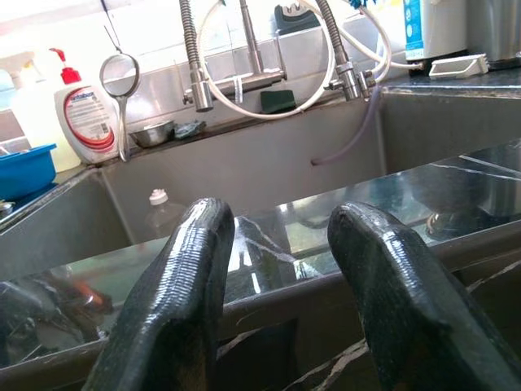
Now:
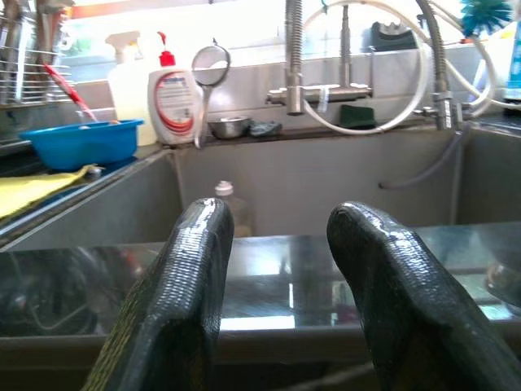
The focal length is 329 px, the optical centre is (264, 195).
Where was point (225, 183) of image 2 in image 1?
[157, 191]
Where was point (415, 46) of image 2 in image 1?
[318, 24]
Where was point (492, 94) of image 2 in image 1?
[389, 58]
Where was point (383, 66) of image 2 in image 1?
[291, 47]
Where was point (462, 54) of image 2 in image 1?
[363, 25]
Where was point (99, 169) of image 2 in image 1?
[9, 205]
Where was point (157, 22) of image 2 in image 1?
[50, 38]
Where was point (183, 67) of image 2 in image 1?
[90, 81]
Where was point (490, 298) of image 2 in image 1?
hidden
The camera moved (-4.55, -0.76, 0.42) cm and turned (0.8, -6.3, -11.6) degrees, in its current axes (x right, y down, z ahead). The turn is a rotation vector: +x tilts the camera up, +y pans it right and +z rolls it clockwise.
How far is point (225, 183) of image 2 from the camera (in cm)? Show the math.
Match in image 1: (157, 191)
Lens distortion: small
Without the rotation = (157, 191) rotated by (-0.8, 6.3, 11.6) degrees = (198, 178)
Shift in x = 198 - 225 = -27 px
Pixels from centre = 198 - 264 = -66 px
Depth = (focal length * move right - pixels from centre * move ahead) / shift = (329 * (-4.55) - (-66) * 0.42) / (-27) = (-1496.95 - (-27.72)) / (-27) = -1469.23 / (-27) = 54.4 cm
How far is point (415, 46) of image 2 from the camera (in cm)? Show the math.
Match in image 1: (318, 24)
Lens distortion: small
Without the rotation = (318, 24) rotated by (-0.8, 6.3, 11.6) degrees = (389, 43)
Shift in x = 389 - 415 = -26 px
Pixels from centre = 389 - 264 = 125 px
Depth = (focal length * move right - pixels from centre * move ahead) / shift = (329 * (-4.55) - 125 * 0.42) / (-26) = (-1496.95 - 52.5) / (-26) = -1549.45 / (-26) = 59.6 cm
